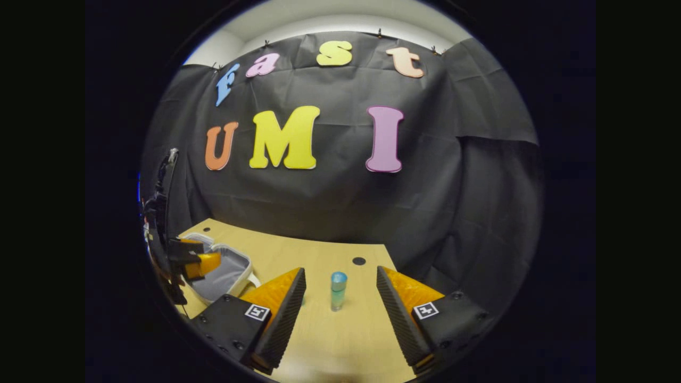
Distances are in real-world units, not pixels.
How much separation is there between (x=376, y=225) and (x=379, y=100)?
66.3 centimetres

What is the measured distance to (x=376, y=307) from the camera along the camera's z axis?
438 millimetres

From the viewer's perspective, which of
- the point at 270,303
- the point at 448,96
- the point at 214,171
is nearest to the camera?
the point at 270,303

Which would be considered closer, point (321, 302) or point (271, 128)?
point (321, 302)

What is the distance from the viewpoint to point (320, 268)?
2.071 feet

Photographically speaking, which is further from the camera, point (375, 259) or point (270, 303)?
point (375, 259)

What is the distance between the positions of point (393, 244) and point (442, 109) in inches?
32.55

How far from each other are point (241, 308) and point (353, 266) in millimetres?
632

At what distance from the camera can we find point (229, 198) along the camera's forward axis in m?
0.832

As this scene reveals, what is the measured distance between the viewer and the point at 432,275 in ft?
2.940

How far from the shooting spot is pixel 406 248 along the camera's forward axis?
829 millimetres

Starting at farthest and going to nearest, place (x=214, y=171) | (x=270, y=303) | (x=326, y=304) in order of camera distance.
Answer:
(x=214, y=171)
(x=326, y=304)
(x=270, y=303)

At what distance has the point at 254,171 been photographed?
770 mm

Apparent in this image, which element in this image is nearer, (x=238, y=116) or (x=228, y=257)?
(x=228, y=257)

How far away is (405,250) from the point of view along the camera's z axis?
0.834 m

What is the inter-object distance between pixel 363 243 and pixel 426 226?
0.337 m

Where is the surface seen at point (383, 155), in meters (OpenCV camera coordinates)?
(0.196, -0.255, 0.699)

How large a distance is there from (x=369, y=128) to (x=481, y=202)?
0.648 meters

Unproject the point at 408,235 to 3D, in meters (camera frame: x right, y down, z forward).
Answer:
(0.350, 0.155, 0.809)

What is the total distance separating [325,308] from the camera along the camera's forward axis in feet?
1.404

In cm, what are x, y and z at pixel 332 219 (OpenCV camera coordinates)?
(-2.6, 6.4, 80.9)

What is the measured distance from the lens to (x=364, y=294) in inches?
19.70
